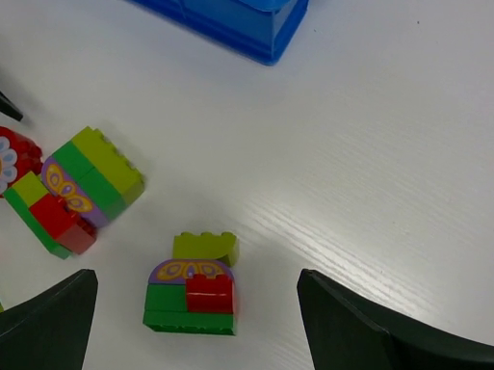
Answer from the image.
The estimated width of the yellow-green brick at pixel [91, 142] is 21 millimeters.
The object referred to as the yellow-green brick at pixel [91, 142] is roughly 68 millimeters long.
